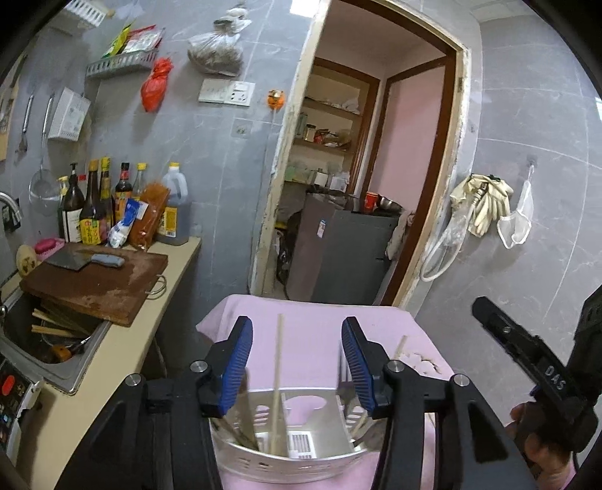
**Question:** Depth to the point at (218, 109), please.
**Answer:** 57.8 cm

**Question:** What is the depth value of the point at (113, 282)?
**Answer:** 36.9 cm

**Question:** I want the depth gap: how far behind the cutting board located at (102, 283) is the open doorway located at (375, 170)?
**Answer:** 139.4 cm

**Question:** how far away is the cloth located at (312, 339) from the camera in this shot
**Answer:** 43.7 cm

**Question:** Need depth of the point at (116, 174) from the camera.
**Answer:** 58.0 cm

